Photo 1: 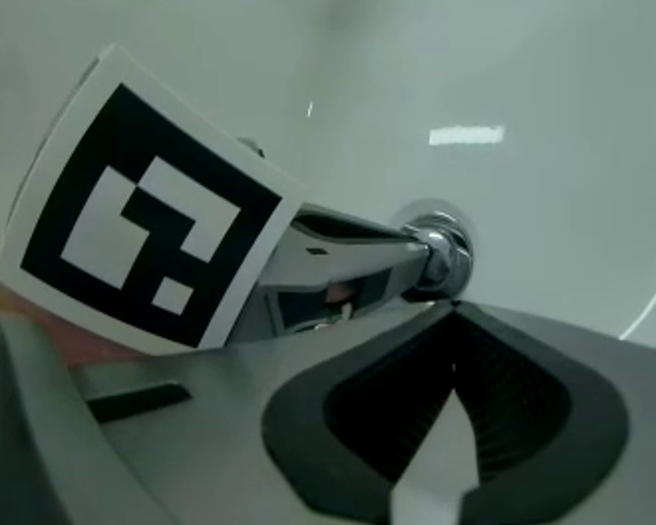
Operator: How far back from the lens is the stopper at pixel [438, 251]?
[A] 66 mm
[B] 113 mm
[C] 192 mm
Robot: C
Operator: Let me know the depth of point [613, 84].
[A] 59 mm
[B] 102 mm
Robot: B
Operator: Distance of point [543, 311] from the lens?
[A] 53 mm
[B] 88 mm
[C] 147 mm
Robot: C
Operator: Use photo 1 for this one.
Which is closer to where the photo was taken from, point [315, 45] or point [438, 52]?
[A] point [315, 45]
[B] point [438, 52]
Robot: B
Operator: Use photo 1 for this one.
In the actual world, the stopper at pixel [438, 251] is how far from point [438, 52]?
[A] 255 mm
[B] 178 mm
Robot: B
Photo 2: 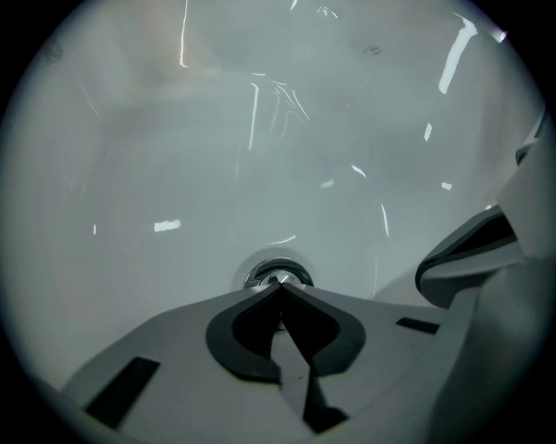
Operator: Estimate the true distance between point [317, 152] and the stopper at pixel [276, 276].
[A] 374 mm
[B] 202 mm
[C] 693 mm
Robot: B
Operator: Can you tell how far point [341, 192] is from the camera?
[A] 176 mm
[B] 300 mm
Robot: A
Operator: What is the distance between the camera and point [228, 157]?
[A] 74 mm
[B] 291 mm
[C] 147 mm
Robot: C
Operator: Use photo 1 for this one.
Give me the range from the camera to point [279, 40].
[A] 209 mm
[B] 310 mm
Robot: B
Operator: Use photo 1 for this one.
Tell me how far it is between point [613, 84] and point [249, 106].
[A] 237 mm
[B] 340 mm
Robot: B
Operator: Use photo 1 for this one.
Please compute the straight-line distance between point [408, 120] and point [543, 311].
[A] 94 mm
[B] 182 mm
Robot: B
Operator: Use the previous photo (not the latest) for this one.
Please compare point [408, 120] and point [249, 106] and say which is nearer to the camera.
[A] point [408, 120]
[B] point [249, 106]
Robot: A
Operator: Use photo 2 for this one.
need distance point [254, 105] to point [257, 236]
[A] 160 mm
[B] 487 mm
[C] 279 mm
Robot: C
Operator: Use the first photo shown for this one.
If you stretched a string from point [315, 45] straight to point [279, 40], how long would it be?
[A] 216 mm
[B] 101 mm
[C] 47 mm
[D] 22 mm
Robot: C
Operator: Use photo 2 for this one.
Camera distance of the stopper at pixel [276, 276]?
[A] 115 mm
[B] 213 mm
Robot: A
